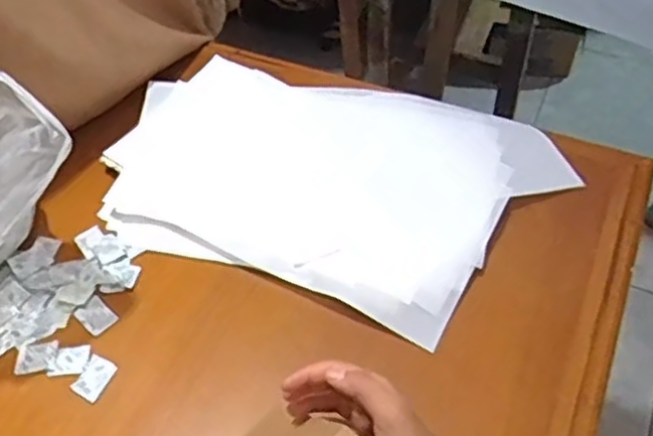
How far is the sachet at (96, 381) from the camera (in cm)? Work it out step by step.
Opposite edges: (106, 359), (80, 397)
True span ≈ 4.4 cm
Apparent span = √((106 - 80)² + (397 - 359)²) = 46 px
Focal length ≈ 710 px
Distance = focal length × true span / apparent span = 710 × 4.4 / 46 = 67.9 cm
